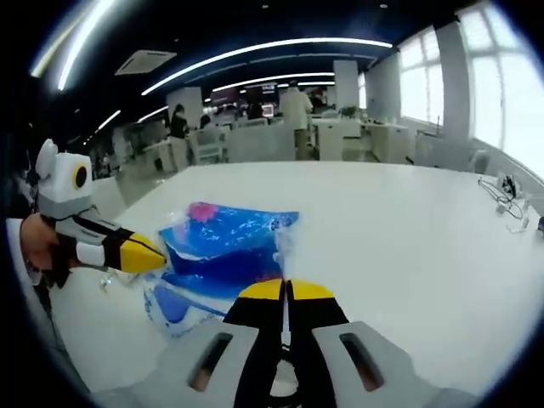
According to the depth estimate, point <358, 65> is 14 ft from the camera.
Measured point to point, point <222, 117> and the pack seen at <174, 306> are 12 ft apart.
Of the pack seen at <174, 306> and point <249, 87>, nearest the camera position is the pack seen at <174, 306>.
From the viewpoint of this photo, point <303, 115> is 8 ft away.
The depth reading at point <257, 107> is 9 ft.
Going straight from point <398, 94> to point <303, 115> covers 9 ft.
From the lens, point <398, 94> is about 10 ft away.
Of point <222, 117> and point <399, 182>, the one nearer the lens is point <399, 182>.
